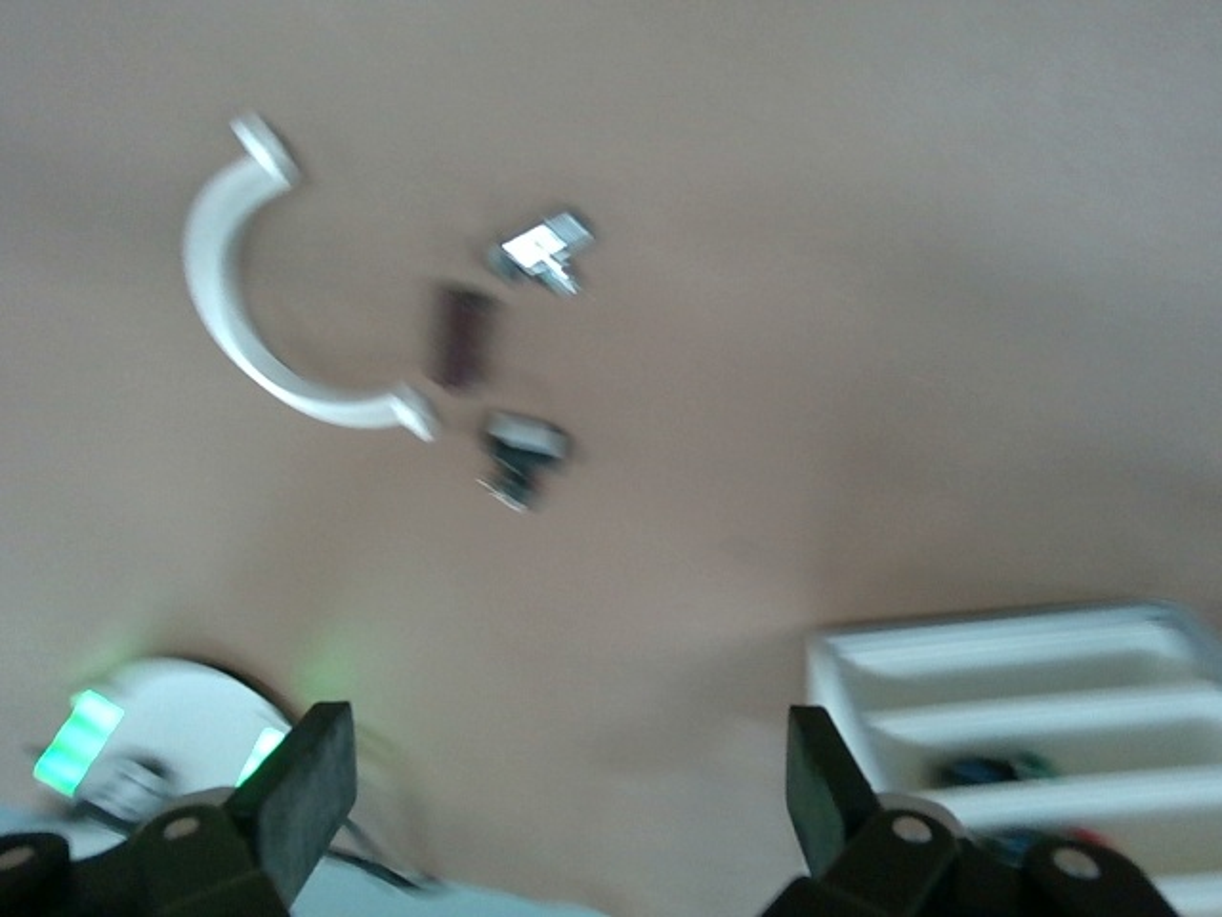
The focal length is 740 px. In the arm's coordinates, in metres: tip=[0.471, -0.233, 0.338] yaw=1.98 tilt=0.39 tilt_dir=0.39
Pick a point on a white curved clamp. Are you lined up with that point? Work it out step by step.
White curved clamp: pixel (264, 172)
Going straight down, the gripper lands at: (603, 317)
Offset right in the picture ≈ -0.189 m
Offset up in the picture ≈ 0.092 m
Picture right, in the arm's axes = (cos(yaw), sin(yaw)) = (cos(1.98), sin(1.98)) = (-0.398, 0.917)
Picture up, in the arm's axes = (-sin(yaw), cos(yaw)) = (-0.917, -0.398)
Move = offset right · picture right + offset up · picture up = -0.189 · (-0.398, 0.917) + 0.092 · (-0.917, -0.398) = (-0.009, -0.210) m
Target = tip + move = (0.471, -0.233) + (-0.009, -0.210) = (0.462, -0.443) m
Distance to move = √((-0.009)² + (-0.210)²) = 0.210 m
Lined up (within 0.02 m)? 0.210 ≥ 0.02, so no
